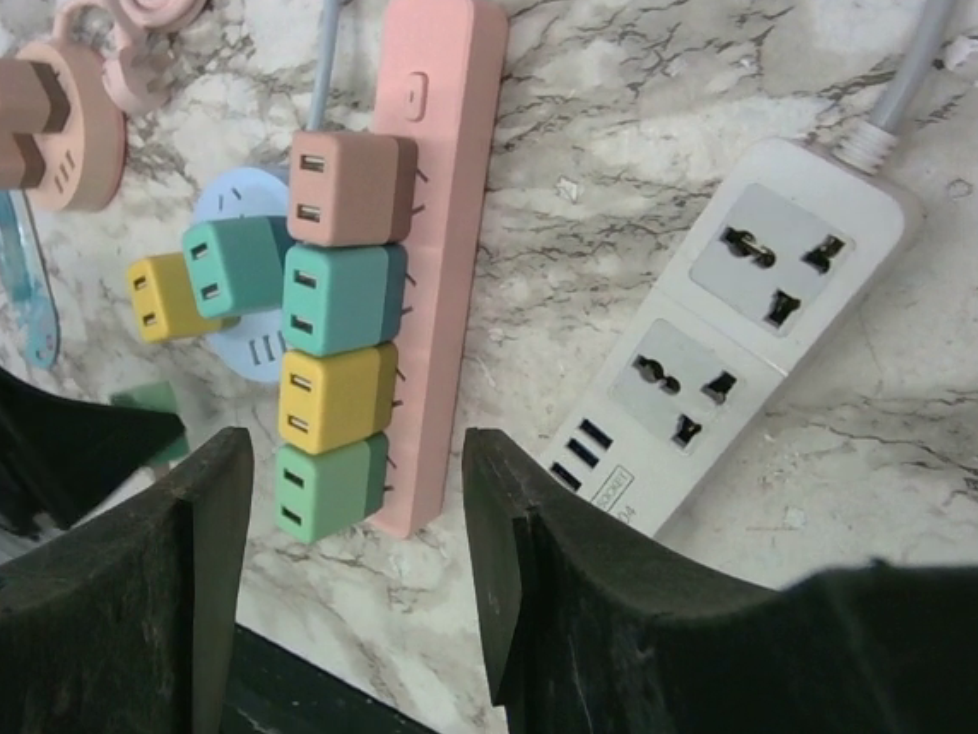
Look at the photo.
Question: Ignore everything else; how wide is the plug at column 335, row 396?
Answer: 4.9cm

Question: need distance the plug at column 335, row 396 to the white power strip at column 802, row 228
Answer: 17.1cm

